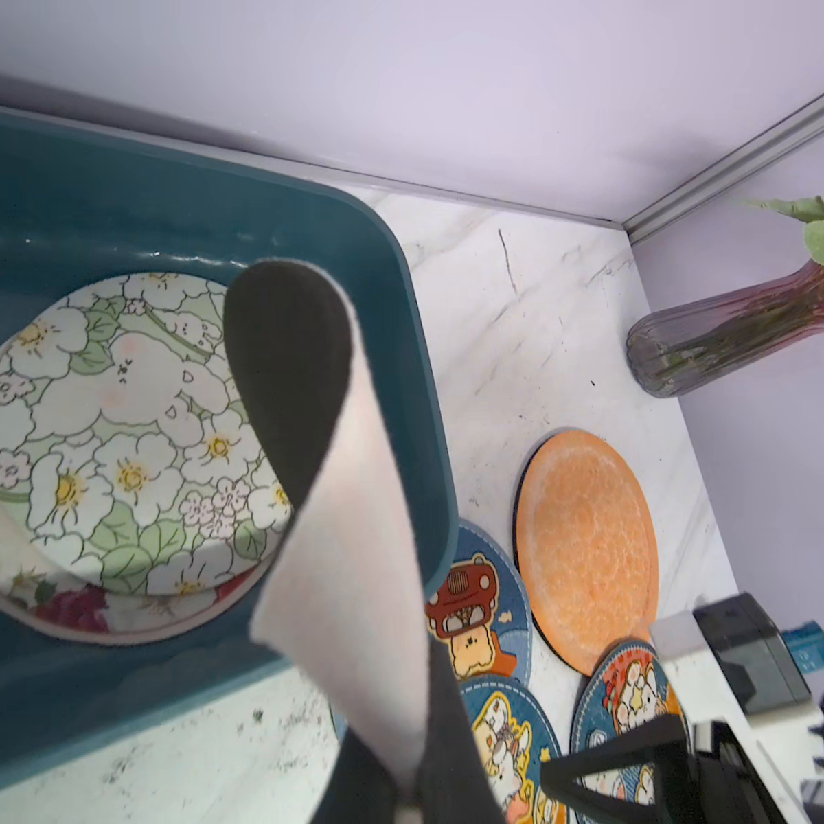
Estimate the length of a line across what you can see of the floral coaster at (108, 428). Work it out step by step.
Actual size: about 16.4 cm
Edge pixels: (78, 290), (169, 594)
Size in pixels = sqrt((169 - 78)^2 + (594 - 290)^2) = 317 px
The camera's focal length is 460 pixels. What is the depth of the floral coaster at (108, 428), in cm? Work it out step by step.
Depth = focal length * actual size / size in pixels = 460 * 16.4 / 317 = 23.8 cm
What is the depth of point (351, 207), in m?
0.30
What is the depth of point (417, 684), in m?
0.07
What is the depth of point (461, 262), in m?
0.45
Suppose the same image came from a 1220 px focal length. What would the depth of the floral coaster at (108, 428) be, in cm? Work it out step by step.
Depth = focal length * actual size / size in pixels = 1220 * 16.4 / 317 = 63.1 cm
